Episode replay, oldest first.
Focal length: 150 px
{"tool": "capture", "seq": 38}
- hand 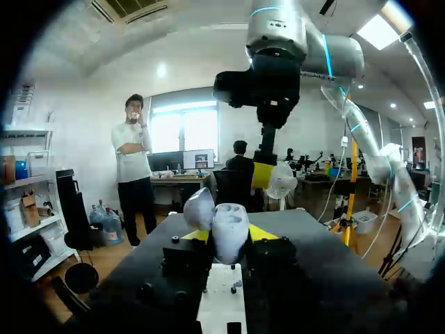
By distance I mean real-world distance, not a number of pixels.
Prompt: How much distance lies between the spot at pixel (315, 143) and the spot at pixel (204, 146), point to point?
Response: Roughly 2.4m.

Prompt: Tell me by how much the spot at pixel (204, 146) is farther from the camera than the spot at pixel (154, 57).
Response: It's 1.5m farther away.

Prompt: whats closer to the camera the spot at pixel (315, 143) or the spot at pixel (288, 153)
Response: the spot at pixel (288, 153)

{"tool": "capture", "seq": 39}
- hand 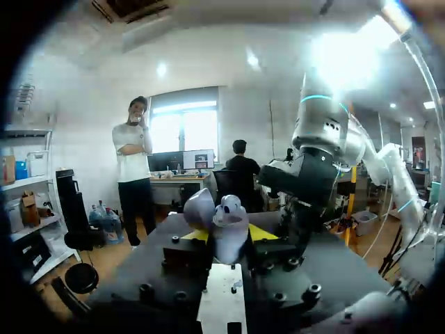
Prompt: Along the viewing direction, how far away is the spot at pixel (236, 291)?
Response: About 0.2m from the camera.

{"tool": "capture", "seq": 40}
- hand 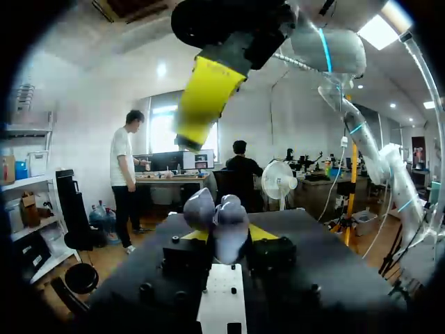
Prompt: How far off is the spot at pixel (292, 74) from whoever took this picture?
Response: Roughly 2.4m.

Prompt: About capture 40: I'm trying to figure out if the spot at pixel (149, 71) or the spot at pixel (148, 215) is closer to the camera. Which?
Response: The spot at pixel (149, 71) is closer to the camera.

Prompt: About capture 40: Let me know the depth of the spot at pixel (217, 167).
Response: About 2.9m.

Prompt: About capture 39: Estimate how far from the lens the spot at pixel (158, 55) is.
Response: The camera is 1.5m from the spot at pixel (158, 55).

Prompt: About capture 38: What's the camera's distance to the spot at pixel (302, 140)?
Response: It's 2.7m away.

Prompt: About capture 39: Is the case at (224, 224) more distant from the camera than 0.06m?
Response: Yes.

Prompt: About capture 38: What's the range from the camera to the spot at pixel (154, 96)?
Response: Roughly 2.8m.

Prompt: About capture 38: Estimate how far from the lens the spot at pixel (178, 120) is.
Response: About 3.0m from the camera.

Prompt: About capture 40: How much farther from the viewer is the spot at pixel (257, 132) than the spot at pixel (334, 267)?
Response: About 2.6m further away.

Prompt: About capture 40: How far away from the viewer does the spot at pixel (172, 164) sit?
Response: About 2.6m from the camera.

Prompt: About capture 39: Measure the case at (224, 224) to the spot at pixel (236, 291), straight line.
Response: About 0.3m apart.

